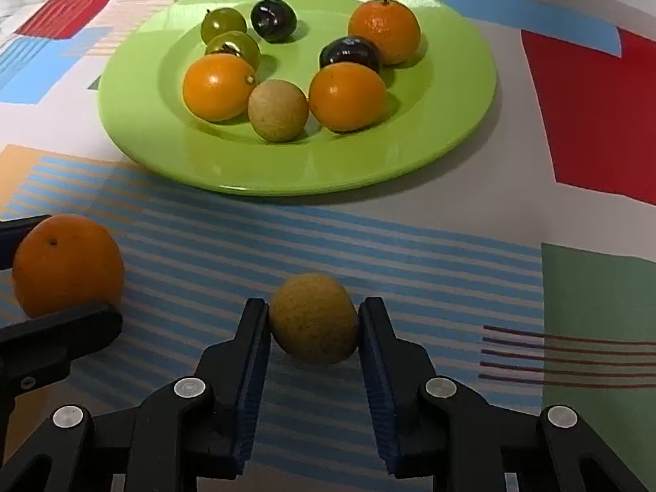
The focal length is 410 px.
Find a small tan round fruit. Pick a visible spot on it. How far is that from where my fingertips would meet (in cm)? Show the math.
Where the fingertips would meet: at (317, 312), depth ≈ 12.9 cm
Small tan round fruit: at (313, 318), depth ≈ 10.5 cm
Forward = object depth - fingertip depth = 10.5 - 12.9 = -2.4 cm
Right of the fingertips ≈ -0.1 cm
Down from the fingertips ≈ -0.5 cm
Total distance = sqrt(forward^2 + right^2 + down^2) = sqrt((-2.4)^2 + (-0.1)^2 + (-0.5)^2) = 2.5 cm
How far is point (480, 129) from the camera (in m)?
0.195
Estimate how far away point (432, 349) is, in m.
0.128
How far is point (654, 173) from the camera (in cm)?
17.4
